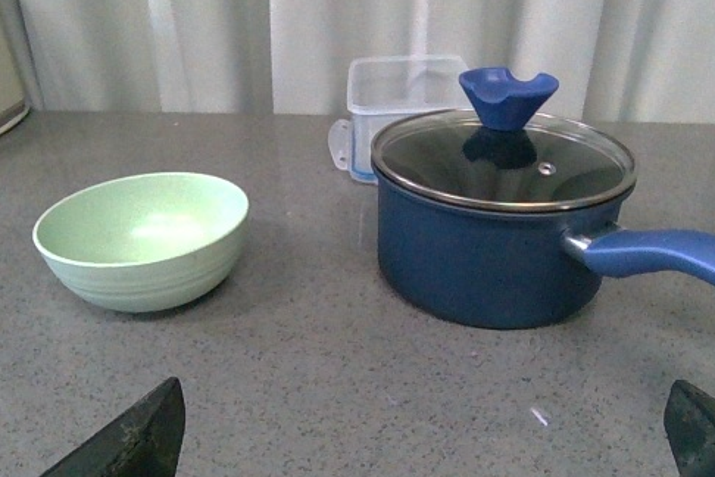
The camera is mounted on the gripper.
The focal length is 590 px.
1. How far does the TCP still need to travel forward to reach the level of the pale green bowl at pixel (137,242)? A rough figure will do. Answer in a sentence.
The approach-axis offset between the TCP and the pale green bowl at pixel (137,242) is 303 mm.
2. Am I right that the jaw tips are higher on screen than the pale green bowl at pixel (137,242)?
No.
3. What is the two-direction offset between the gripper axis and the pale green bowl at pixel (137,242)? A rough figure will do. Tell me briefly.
Shift 176 mm to the left and 132 mm down.
